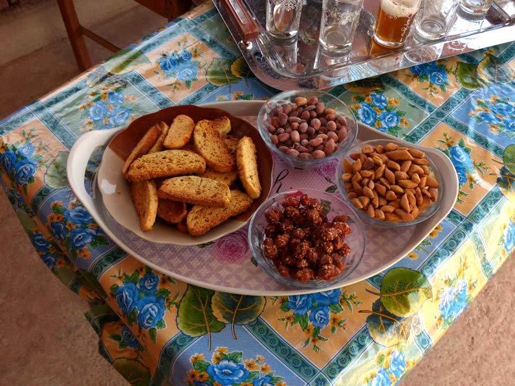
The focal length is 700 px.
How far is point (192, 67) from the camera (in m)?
1.087
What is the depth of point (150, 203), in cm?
84.5
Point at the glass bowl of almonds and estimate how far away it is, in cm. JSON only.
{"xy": [389, 183], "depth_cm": 88.3}
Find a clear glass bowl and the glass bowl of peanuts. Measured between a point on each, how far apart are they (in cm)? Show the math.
Clear glass bowl: at (334, 212), depth ≈ 88.3 cm
Glass bowl of peanuts: at (307, 239), depth ≈ 83.3 cm
Gap across the image ≈ 4.8 cm
Depth gap = 88.3 − 83.3 = 5.0 cm
Distance = √(gap across the image² + depth gap²) = √(4.8² + 5.0²) = 6.9 cm
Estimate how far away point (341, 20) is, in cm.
102.9
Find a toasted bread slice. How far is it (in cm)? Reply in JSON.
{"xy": [165, 165], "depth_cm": 87.2}
